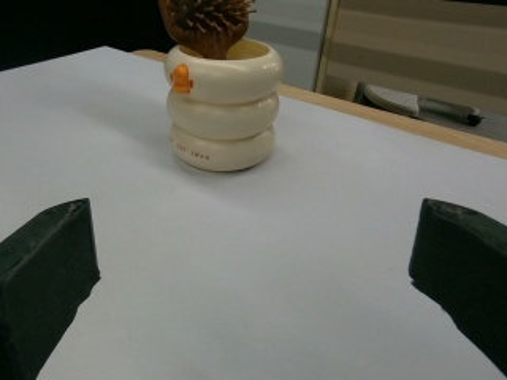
What's the cup's width?
96 millimeters.
